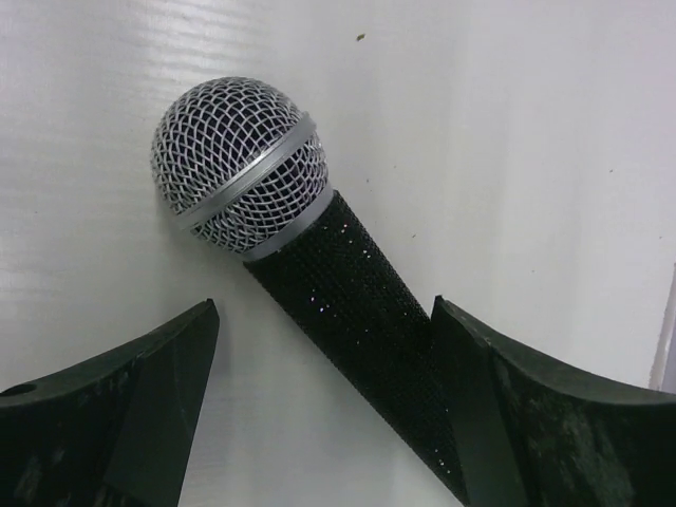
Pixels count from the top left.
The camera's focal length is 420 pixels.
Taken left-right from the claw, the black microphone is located 21 millimeters to the left.
